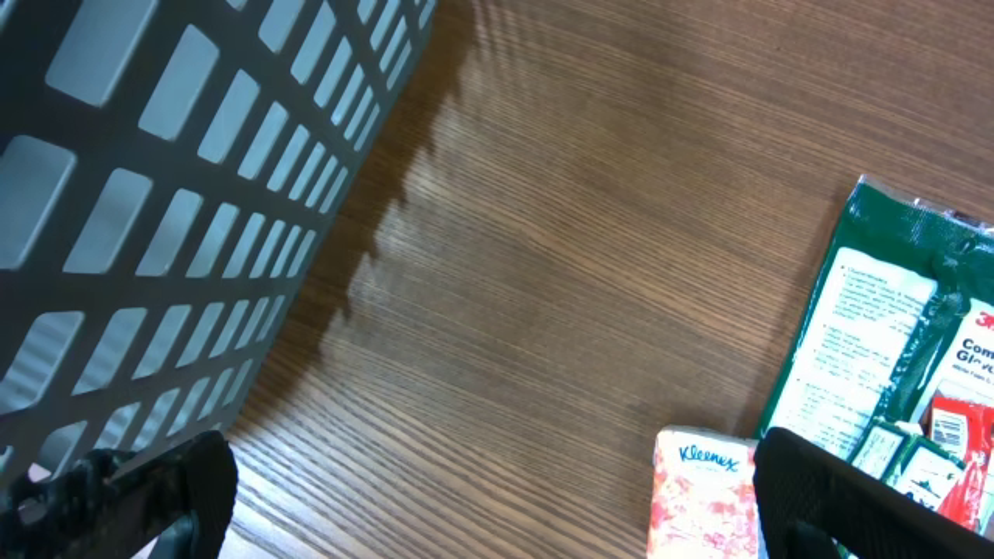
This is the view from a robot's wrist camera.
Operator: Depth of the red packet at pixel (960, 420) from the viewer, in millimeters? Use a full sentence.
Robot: The camera is 267 millimetres from the red packet at pixel (960, 420).
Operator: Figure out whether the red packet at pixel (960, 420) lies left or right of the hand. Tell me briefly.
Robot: Right!
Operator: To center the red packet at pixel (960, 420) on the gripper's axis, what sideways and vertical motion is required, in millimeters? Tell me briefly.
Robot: Move the gripper 247 millimetres right and 112 millimetres down.
